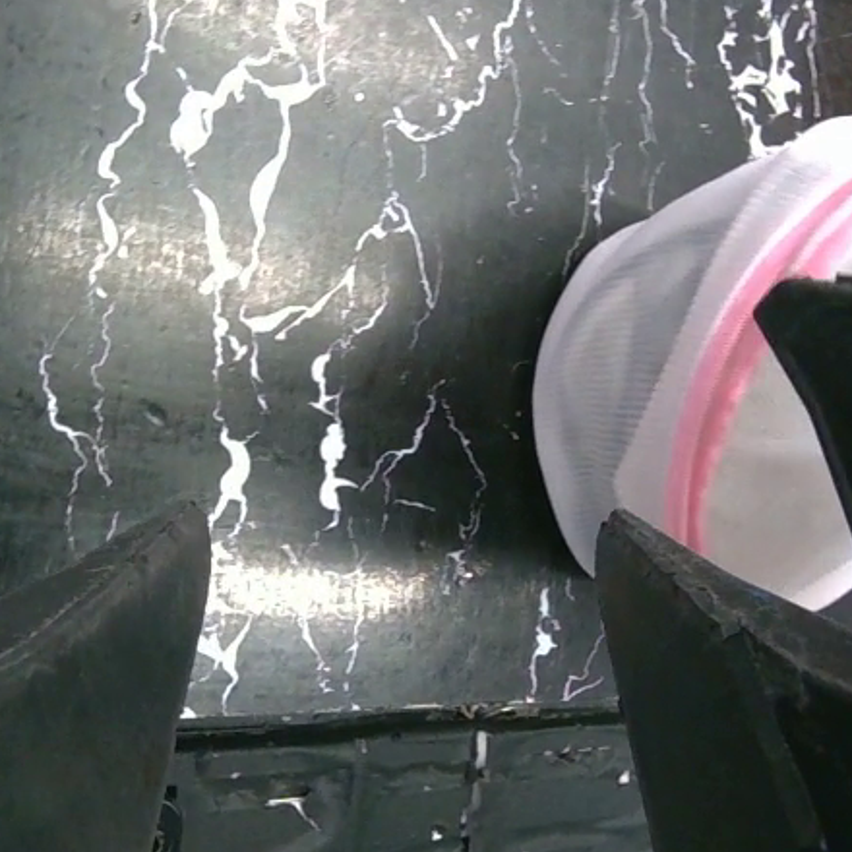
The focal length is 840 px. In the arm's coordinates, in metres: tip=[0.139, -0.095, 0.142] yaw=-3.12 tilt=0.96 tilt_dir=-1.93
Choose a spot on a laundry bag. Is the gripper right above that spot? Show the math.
Laundry bag: at (676, 436)
Going straight down, the gripper lands at: (211, 475)
Offset right in the picture ≈ 0.095 m
Offset up in the picture ≈ 0.014 m
Picture right, in the arm's axes = (cos(yaw), sin(yaw)) = (cos(-3.12), sin(-3.12)) = (-1.000, -0.022)
Picture up, in the arm's axes = (-sin(yaw), cos(yaw)) = (0.022, -1.000)
Move = offset right × picture right + offset up × picture up = 0.095 × (-1.000, -0.022) + 0.014 × (0.022, -1.000) = (-0.095, -0.016) m
Target = tip + move = (0.139, -0.095) + (-0.095, -0.016) = (0.044, -0.111) m
Distance to move = √((-0.095)² + (-0.016)²) = 0.096 m
Lined up (within 0.02 m)? 0.096 ≥ 0.02, so no
